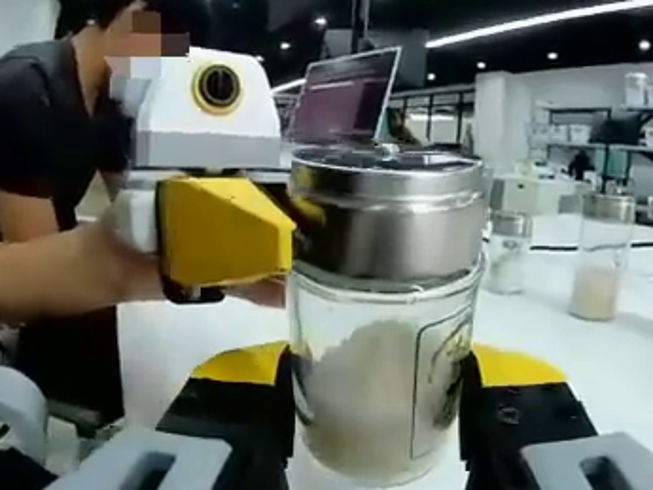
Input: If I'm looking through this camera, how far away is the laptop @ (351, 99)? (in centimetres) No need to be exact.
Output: 81 cm
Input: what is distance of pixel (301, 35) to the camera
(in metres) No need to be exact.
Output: 5.08 m
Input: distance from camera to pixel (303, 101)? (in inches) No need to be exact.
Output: 39 in
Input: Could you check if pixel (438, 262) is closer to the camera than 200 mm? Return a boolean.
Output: true
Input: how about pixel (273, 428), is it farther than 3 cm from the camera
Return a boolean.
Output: true
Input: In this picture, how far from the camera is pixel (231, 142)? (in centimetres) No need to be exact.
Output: 18 cm
